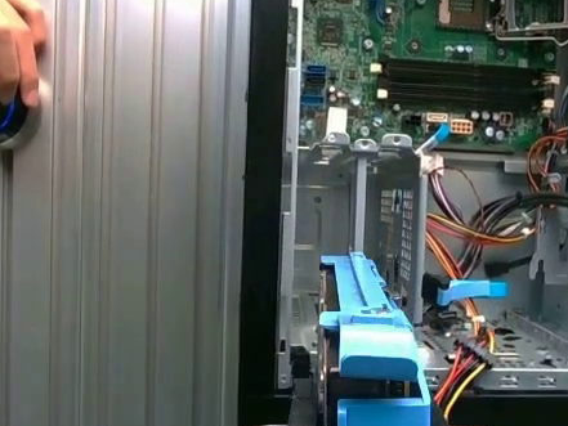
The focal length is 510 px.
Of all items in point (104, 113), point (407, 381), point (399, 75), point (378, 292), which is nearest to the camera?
point (407, 381)

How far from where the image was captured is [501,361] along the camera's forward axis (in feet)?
1.042

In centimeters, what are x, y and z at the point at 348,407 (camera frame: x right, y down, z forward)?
(1.4, 4.3, 11.1)

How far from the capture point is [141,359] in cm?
44.6

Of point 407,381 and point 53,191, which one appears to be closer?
point 407,381

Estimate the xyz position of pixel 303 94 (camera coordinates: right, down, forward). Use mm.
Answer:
(16, -96, 412)

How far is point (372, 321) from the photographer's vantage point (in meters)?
0.126

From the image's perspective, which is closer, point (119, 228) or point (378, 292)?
point (378, 292)

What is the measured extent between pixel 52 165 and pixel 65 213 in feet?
0.134

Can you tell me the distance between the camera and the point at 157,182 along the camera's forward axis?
44.0cm

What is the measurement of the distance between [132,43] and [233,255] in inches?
7.76

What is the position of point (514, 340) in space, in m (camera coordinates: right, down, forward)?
(0.173, 0.096, 0.369)

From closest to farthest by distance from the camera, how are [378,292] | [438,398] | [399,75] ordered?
[378,292], [438,398], [399,75]

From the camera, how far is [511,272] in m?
0.437

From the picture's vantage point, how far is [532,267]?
0.383 metres

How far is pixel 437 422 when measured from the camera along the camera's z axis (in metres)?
0.118

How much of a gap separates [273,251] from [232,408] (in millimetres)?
241

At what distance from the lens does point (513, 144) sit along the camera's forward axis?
41.8 centimetres

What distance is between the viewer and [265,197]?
264mm

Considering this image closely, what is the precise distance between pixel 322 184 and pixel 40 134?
9.33 inches

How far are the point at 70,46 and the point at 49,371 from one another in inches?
10.70

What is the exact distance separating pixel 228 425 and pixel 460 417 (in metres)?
0.241
